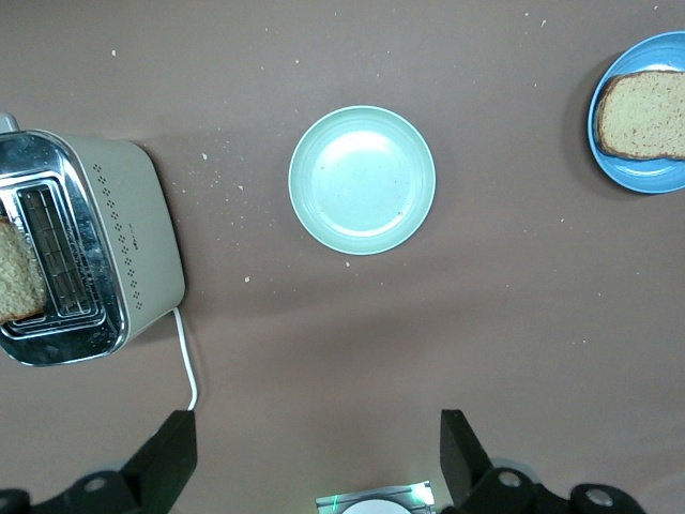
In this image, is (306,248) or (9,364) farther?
(9,364)

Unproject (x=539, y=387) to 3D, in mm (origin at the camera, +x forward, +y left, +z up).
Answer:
(644, -303, -196)

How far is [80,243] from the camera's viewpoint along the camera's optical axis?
42.4 centimetres

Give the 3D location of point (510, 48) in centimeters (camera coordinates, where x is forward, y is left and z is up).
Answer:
(54.1, -21.6, 28.0)

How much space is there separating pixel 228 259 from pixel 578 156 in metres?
0.516

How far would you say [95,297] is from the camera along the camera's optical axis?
0.440 meters

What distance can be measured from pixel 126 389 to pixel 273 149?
0.448 meters

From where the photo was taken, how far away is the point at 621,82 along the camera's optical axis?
1.720 ft

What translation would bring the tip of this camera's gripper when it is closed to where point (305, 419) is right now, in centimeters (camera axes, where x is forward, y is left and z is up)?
(50.2, 5.5, -19.2)

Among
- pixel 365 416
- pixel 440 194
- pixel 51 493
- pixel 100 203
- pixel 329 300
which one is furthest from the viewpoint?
pixel 51 493

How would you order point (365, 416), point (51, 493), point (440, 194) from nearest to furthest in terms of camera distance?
point (440, 194), point (365, 416), point (51, 493)

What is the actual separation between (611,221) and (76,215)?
67.4 cm

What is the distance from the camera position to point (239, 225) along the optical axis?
0.600 meters

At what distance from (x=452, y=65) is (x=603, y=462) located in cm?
66.0

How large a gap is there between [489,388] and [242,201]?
47.2 centimetres

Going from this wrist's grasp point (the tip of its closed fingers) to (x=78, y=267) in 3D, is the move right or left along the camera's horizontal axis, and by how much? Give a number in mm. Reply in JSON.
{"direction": "left", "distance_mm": 269}

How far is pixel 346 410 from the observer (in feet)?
2.170

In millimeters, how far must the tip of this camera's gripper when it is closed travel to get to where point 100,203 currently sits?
385

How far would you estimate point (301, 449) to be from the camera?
0.679m

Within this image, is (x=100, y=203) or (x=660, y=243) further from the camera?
(x=660, y=243)

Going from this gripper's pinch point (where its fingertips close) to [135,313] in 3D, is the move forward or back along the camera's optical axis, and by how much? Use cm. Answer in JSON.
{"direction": "forward", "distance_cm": 30.2}

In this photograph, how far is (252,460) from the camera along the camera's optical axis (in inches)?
27.03

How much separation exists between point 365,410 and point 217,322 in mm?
270

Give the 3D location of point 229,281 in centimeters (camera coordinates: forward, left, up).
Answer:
(61.9, 17.4, -2.9)

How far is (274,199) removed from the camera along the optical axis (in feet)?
1.940

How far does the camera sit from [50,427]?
0.680 m

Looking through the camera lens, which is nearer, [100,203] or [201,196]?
[100,203]
